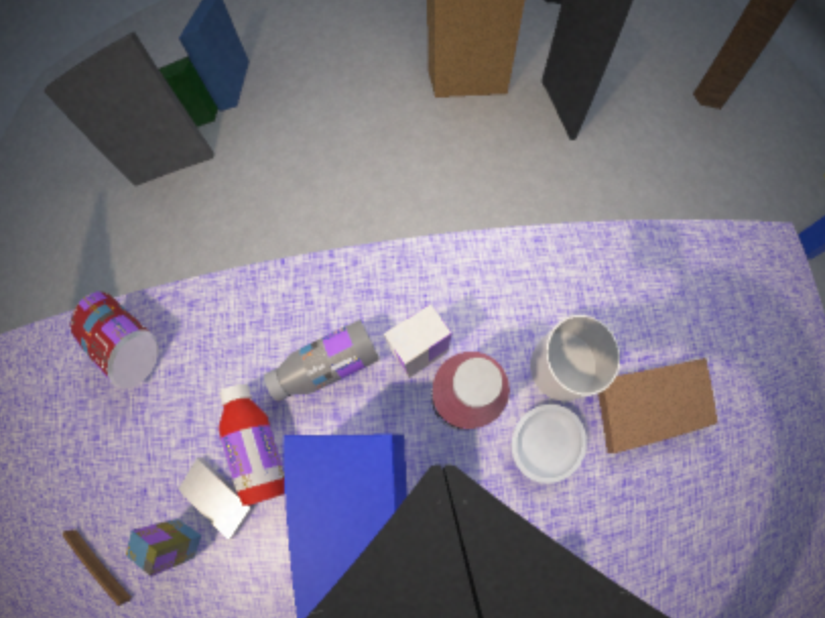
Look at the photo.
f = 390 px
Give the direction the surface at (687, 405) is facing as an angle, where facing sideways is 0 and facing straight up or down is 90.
Around 90 degrees.
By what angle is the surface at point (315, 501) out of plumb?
Around 90 degrees.
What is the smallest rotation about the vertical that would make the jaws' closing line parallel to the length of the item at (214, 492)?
Around 34 degrees.
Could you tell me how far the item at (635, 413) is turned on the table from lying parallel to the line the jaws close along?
Around 7 degrees.
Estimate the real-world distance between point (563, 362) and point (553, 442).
Around 3.1in.
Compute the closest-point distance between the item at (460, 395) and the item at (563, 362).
Around 1.8in.
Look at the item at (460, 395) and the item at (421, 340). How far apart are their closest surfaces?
Around 0.7in.
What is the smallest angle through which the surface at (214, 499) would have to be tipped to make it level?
Around 0 degrees.
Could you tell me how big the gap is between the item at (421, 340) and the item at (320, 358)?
Around 0.5in.
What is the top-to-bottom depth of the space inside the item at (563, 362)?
Around 2.0in.
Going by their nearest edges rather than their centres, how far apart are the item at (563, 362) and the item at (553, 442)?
Around 0.3in.
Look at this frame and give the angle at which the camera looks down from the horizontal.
Around 71 degrees.
